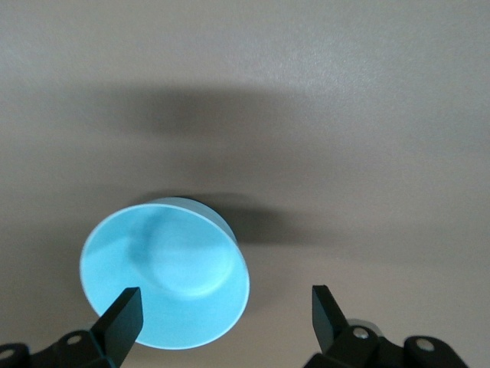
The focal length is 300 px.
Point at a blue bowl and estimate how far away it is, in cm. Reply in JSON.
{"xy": [169, 247], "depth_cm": 25.3}
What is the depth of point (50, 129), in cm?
22.6
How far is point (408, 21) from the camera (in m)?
0.19
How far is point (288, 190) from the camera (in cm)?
23.0
